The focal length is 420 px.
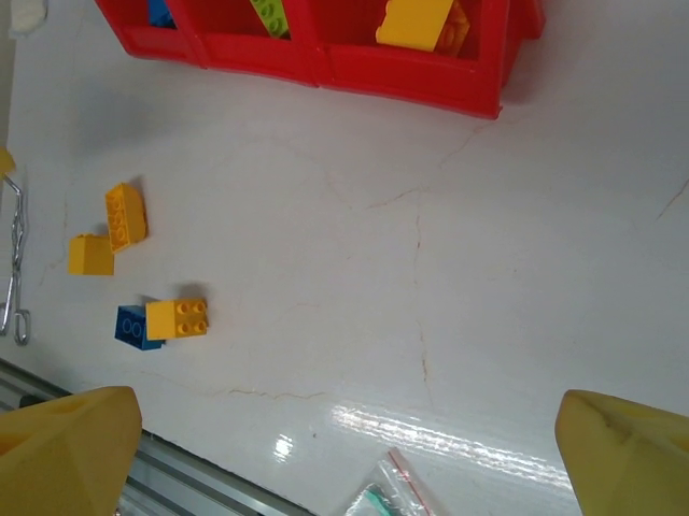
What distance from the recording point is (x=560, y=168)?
22.4cm

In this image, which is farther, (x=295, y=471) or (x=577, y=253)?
(x=295, y=471)

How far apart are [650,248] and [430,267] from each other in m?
0.112

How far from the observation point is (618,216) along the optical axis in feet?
0.684

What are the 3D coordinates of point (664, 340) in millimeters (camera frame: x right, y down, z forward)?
(151, 39, 196)

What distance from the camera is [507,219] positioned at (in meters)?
0.237

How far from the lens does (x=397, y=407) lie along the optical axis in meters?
0.266

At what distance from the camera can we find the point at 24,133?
0.591 m

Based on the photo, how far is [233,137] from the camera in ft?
1.182

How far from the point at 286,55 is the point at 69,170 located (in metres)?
0.382

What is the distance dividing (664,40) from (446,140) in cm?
11.3

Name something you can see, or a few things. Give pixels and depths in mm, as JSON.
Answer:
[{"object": "long shallow red plastic tray", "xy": [355, 70], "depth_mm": 250}]

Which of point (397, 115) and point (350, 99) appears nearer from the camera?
point (397, 115)

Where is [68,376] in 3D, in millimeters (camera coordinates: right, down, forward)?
(-321, 139, 490)

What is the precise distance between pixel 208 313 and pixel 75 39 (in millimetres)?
420

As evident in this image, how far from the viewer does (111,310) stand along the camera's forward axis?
1.468 feet

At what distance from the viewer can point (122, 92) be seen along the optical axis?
0.460 metres

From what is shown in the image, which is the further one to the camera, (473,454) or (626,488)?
(473,454)
